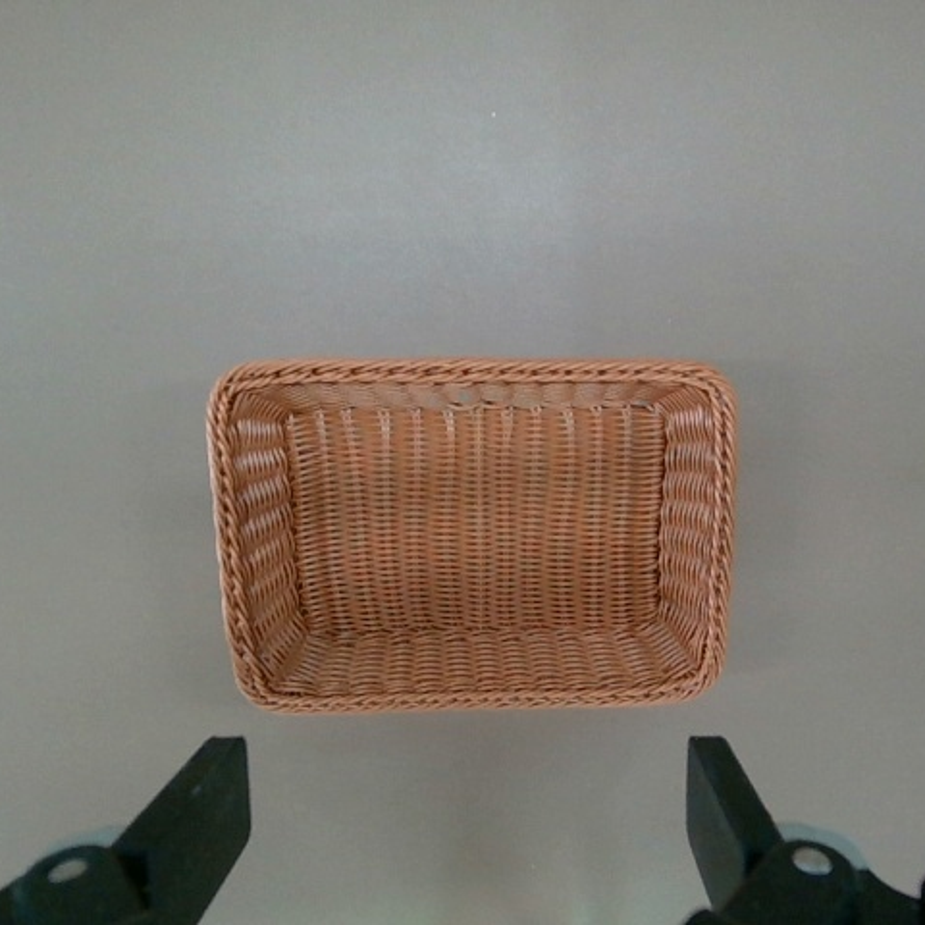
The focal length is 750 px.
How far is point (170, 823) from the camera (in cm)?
11.8
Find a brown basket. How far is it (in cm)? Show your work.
Position in the image: (448, 534)
Edges: (217, 537), (730, 531)
Size in pixels = √((730 - 217)² + (537 - 531)²) = 513 px
Real size ≈ 34.2 cm
Depth = focal length × real size / size in pixels = 750 × 34.2 / 513 = 50.0 cm
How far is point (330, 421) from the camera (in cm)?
52.9
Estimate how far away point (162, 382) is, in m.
0.523
